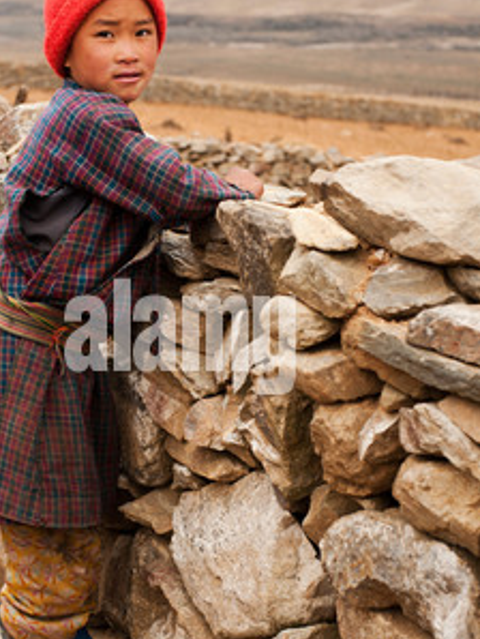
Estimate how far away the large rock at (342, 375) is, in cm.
260.9
